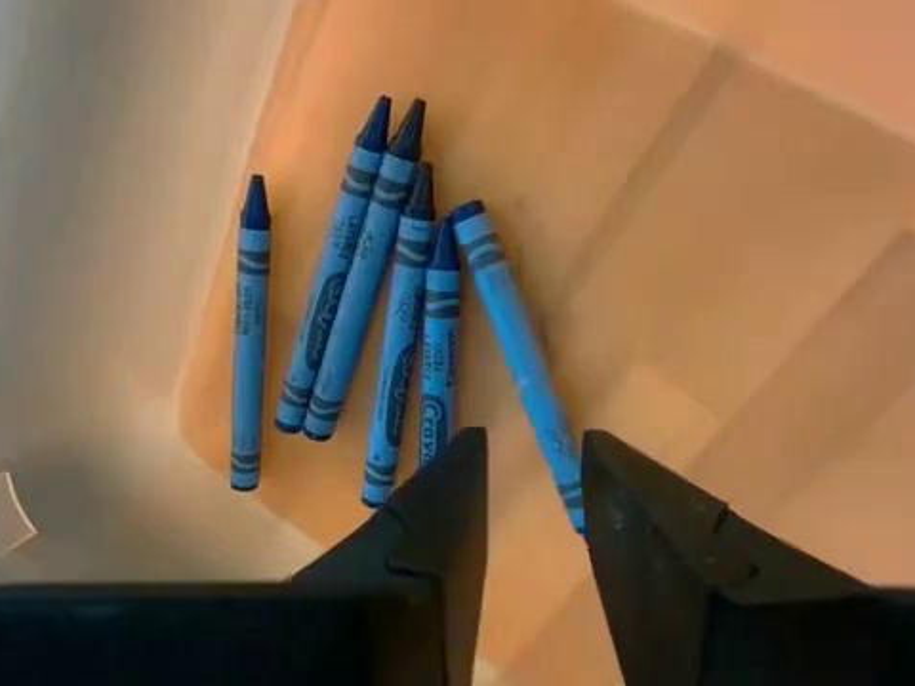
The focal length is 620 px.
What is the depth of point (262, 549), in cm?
18.8
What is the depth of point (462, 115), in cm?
13.9
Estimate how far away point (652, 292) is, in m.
0.136
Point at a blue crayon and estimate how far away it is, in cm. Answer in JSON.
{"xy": [370, 141], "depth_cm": 14.0}
